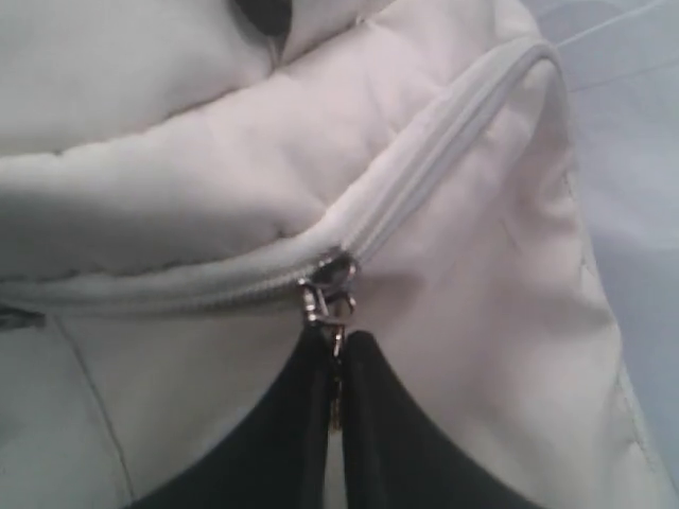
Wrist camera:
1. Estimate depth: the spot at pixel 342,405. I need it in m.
0.103 m
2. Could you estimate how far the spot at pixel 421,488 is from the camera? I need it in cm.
6.3 cm
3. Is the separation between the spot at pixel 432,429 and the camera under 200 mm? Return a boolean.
true
